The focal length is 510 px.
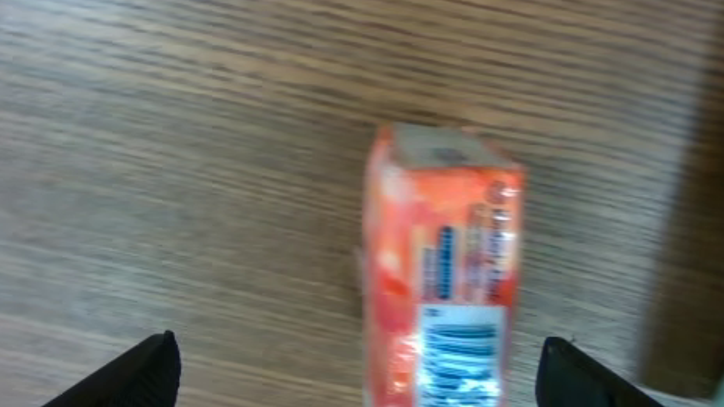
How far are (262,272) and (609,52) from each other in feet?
0.374

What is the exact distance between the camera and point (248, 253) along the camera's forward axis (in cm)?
15.0

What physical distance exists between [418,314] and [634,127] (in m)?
0.090

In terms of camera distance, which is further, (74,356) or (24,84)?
(74,356)

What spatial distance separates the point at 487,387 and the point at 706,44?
4.21 inches

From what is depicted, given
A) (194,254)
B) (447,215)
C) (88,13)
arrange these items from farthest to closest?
(194,254), (88,13), (447,215)

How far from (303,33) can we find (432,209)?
0.227ft

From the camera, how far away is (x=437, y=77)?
0.134 m

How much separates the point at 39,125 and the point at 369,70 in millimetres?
94

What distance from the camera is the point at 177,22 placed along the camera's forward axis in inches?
5.15

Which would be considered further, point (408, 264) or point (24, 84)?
point (24, 84)

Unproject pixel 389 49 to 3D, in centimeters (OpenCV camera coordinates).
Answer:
(0.7, -4.1, 13.2)

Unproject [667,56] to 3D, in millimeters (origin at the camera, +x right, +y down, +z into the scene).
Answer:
(81, -39, 131)

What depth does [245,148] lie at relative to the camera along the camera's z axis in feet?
0.461

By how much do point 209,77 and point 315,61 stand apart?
2.9cm

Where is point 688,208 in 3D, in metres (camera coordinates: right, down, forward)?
(0.093, 0.001, 0.143)

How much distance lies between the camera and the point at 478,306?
0.290 feet

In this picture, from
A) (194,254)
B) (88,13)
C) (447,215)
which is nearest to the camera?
(447,215)

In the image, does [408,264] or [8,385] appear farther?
[8,385]

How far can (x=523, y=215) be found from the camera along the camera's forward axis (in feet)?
0.475

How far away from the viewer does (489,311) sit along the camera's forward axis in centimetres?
8.9

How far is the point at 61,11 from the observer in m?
0.130

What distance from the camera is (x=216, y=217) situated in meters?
0.147
